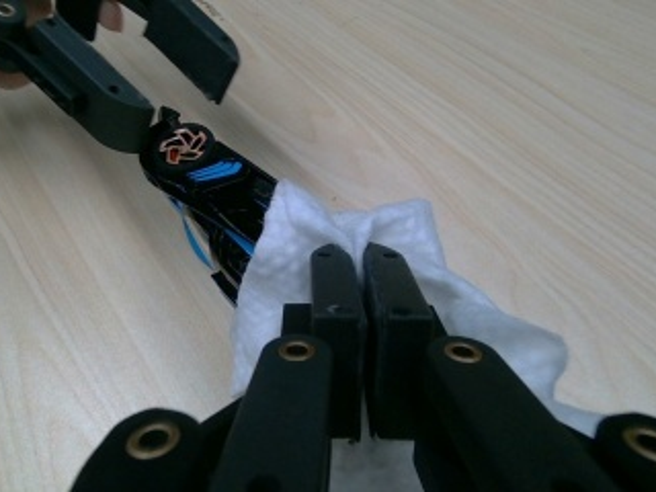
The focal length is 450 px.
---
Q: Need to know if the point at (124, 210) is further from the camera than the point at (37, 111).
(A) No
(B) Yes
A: (A)
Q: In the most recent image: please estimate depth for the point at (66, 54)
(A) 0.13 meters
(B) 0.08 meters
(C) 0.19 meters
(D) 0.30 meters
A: (A)
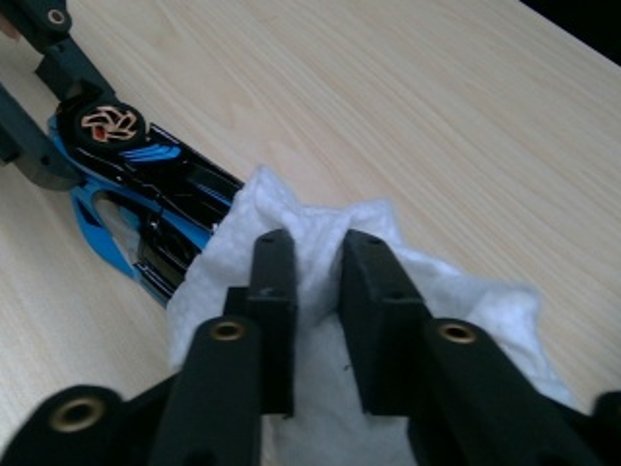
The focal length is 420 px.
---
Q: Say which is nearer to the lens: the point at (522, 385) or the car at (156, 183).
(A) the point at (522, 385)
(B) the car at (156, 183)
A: (A)
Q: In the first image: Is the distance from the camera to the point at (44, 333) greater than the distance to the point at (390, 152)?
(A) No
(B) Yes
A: (A)
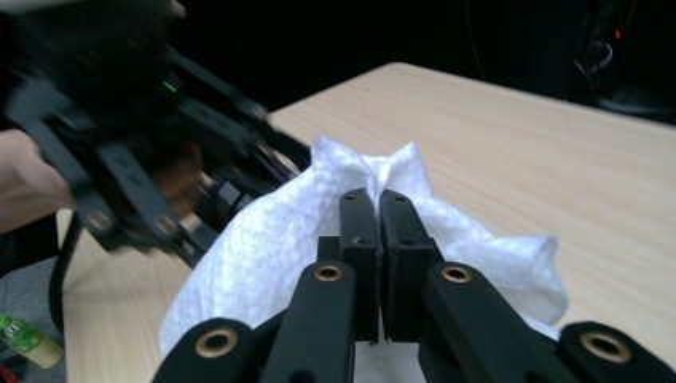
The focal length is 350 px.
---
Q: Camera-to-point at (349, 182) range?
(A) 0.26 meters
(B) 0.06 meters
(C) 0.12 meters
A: (C)
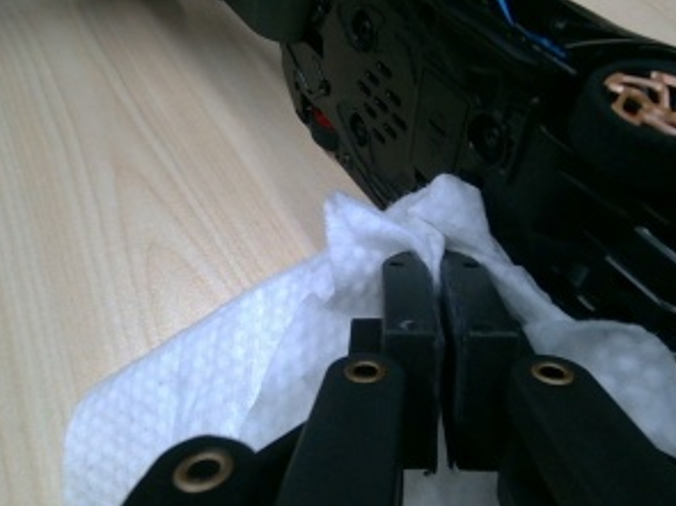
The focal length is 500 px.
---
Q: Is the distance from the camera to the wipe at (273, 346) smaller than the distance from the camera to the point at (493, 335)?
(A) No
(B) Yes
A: (A)
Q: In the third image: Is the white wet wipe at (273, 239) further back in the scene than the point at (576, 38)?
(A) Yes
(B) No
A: (B)
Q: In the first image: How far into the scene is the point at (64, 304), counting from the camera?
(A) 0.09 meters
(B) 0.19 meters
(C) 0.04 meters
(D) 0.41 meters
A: (B)
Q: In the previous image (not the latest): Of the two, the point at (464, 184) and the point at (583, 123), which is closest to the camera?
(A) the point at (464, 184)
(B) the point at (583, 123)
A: (A)
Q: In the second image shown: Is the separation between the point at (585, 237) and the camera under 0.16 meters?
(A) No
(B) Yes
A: (A)
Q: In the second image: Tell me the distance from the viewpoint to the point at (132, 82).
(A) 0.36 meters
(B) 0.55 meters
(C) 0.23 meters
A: (C)
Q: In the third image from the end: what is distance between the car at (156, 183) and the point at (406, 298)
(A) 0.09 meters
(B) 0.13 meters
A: (A)
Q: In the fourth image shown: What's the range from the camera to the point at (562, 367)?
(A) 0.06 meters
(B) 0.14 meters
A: (A)
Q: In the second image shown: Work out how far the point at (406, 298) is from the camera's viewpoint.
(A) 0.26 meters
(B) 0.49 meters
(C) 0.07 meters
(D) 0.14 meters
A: (C)
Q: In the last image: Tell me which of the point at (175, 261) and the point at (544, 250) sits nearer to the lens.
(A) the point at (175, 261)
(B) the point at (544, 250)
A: (B)
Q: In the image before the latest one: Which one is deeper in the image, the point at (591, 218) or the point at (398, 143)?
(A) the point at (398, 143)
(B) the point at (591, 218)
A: (A)
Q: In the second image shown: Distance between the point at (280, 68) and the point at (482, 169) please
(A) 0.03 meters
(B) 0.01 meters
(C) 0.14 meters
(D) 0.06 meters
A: (C)
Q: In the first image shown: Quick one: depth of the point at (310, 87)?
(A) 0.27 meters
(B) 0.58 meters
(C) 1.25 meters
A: (A)
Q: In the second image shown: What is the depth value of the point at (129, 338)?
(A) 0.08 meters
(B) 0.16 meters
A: (B)
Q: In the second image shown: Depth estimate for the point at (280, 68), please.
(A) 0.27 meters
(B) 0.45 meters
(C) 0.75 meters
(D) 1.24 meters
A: (A)
